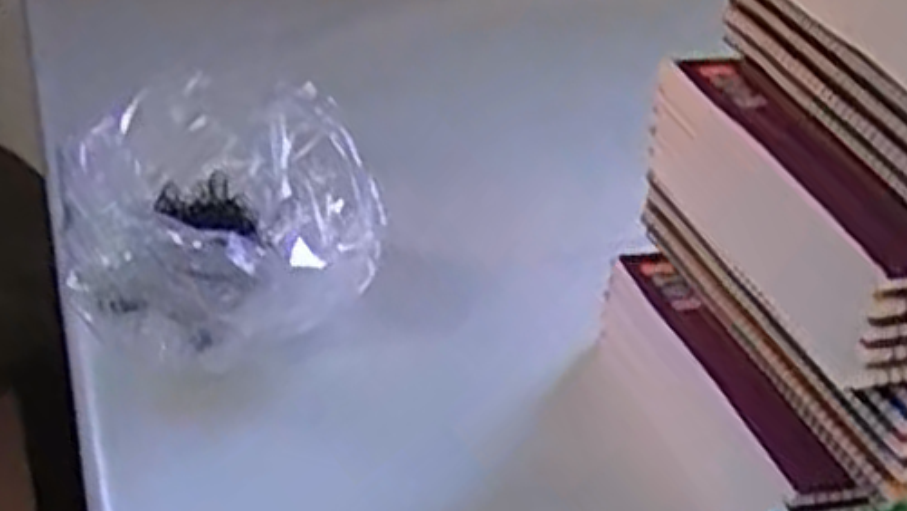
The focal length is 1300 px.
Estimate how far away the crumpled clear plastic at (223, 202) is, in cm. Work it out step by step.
Endpoints: (61, 221), (388, 221)
Actual size ≈ 20.1 cm
Size in pixels = 388 − 61 = 327 px
Depth = focal length × actual size ÷ size in pixels = 1300 × 20.1 ÷ 327 = 79.9 cm
